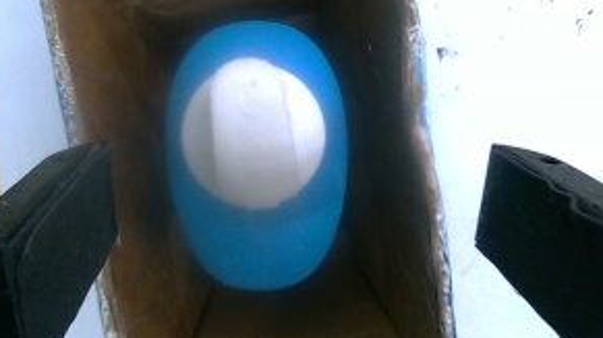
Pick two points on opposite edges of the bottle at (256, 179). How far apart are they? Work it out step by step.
True size ≈ 8.0 cm
Endpoints: (256, 21), (256, 289)
Size in pixels = 289 − 21 = 268 px
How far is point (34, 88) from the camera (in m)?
0.303
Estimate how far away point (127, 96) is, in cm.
17.4
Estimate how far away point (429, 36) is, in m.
0.290
